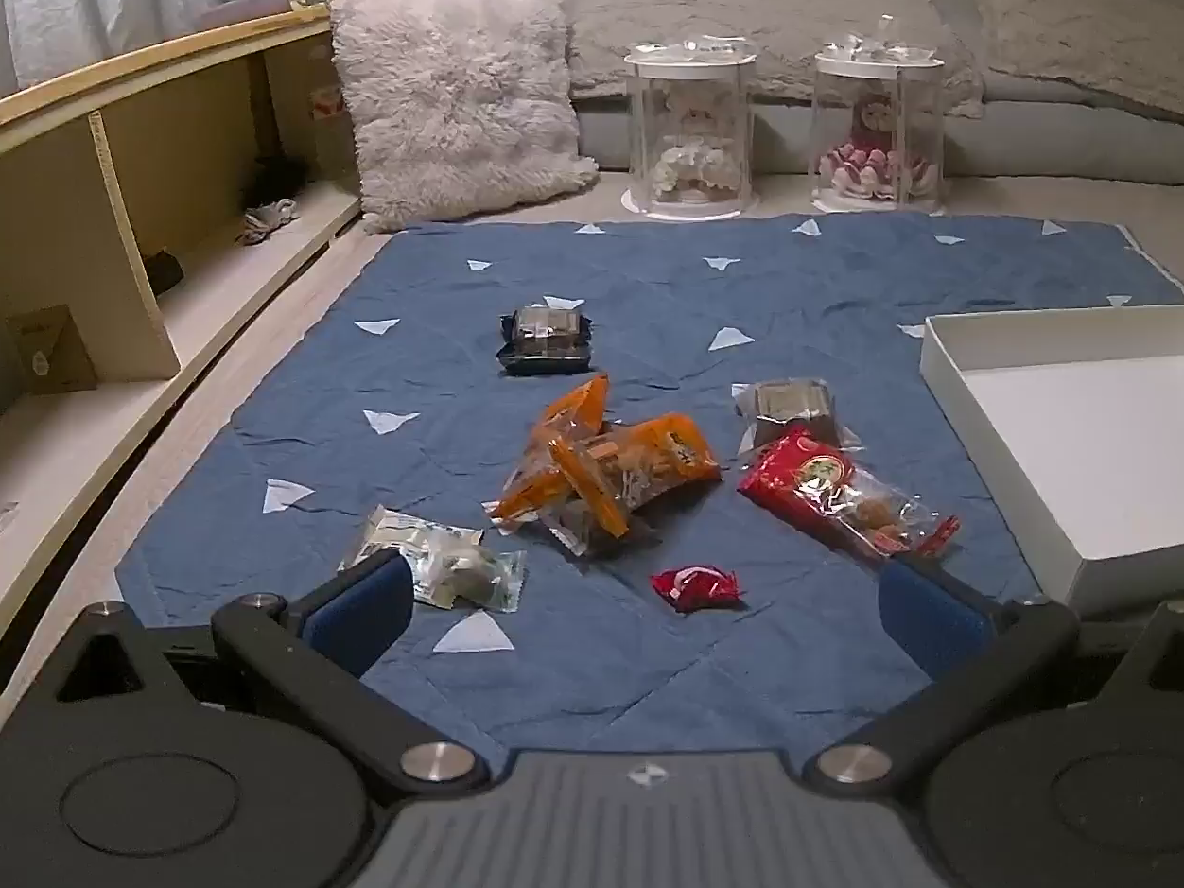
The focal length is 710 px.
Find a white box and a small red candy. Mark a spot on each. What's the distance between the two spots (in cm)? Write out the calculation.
White box: at (1107, 429), depth ≈ 46.6 cm
Small red candy: at (692, 587), depth ≈ 36.1 cm
Difference in the image plane ≈ 34.3 cm
Depth difference = 46.6 - 36.1 = 10.5 cm
Total distance = sqrt(difference in the image plane^2 + depth difference^2) = sqrt(34.3^2 + 10.5^2) = 35.9 cm
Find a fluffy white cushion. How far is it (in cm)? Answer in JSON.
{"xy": [450, 66], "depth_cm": 83.3}
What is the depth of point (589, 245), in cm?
80.4
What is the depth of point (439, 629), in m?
0.339
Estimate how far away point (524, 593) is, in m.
0.367
